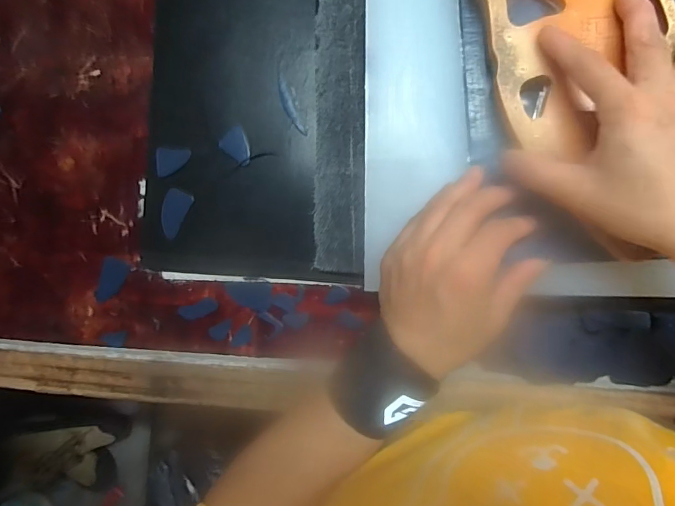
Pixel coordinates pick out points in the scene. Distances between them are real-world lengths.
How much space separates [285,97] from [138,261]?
7.32 inches

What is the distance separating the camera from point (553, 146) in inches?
9.69

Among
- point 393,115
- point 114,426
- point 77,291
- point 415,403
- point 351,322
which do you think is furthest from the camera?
point 114,426

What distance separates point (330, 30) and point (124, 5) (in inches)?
7.15

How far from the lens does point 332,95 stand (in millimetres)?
340

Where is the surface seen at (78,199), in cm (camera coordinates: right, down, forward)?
(-22.1, -4.7, 38.7)

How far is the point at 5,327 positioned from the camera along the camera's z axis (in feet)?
1.33

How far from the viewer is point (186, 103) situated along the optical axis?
1.183 ft

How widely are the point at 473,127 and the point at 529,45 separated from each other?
5.8cm

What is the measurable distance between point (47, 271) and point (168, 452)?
3.117 feet

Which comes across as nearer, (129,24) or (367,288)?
(367,288)

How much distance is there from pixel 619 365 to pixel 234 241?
0.32m

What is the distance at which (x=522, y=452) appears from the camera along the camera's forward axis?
226 mm

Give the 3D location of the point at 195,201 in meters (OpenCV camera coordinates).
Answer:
(-0.115, -0.043, 0.364)

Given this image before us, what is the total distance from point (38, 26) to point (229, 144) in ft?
0.70

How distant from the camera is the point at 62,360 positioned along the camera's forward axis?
0.37 m

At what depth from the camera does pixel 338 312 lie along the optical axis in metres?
0.35

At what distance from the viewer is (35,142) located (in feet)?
1.30

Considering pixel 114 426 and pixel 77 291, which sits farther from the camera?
pixel 114 426

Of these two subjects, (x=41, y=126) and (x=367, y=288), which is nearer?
(x=367, y=288)

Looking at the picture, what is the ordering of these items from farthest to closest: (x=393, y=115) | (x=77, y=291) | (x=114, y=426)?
(x=114, y=426)
(x=77, y=291)
(x=393, y=115)

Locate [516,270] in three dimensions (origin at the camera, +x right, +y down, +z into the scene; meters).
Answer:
(0.112, 0.011, 0.266)

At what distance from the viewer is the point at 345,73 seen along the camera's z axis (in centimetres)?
33.4
